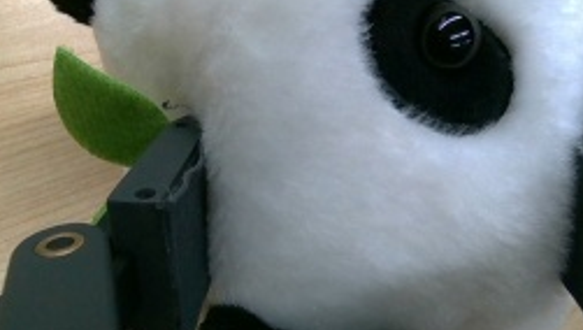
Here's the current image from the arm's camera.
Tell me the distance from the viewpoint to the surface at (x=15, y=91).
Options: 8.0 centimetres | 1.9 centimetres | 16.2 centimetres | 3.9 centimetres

16.2 centimetres

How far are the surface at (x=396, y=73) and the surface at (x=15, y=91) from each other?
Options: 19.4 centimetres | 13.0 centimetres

13.0 centimetres

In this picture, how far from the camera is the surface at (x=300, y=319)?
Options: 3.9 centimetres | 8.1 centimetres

8.1 centimetres

